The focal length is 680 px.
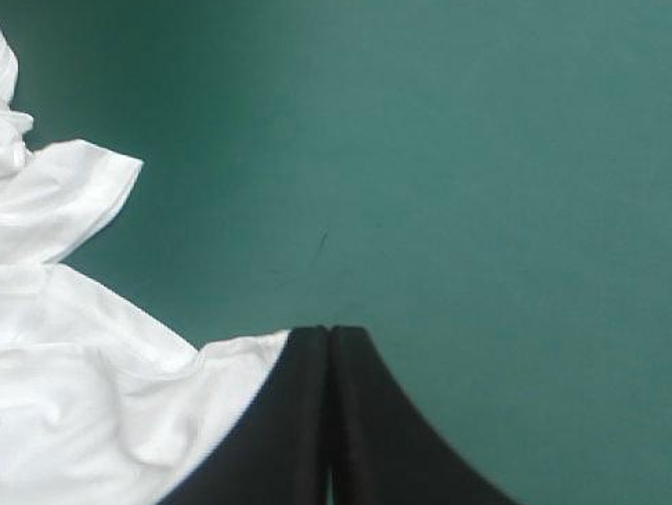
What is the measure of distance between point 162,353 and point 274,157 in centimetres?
14.4

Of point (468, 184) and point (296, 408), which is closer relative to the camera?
point (296, 408)

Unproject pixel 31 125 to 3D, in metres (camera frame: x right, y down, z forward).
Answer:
(-0.201, -0.084, 0.442)

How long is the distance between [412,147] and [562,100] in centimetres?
10.9

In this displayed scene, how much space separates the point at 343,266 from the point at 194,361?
106 millimetres

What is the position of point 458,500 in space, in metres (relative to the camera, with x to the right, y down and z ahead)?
(0.012, 0.025, 0.072)

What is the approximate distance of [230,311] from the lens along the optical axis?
1.373 feet

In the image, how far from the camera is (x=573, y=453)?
1.317 ft

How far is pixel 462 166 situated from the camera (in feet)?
1.48

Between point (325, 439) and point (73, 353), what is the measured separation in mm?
338

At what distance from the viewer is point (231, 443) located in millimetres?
84

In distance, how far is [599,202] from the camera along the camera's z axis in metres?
0.45

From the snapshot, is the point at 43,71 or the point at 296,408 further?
the point at 43,71

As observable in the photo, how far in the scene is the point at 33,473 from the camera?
0.38 meters

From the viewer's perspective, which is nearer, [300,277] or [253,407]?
[253,407]

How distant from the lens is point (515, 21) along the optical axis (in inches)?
19.15

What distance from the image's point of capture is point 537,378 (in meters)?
0.41

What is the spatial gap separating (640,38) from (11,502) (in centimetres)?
49.7

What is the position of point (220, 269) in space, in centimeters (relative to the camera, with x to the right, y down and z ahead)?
(-7.2, 1.0, 42.6)

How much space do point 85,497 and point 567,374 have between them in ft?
0.92

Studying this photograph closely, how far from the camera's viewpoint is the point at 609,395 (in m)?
0.41
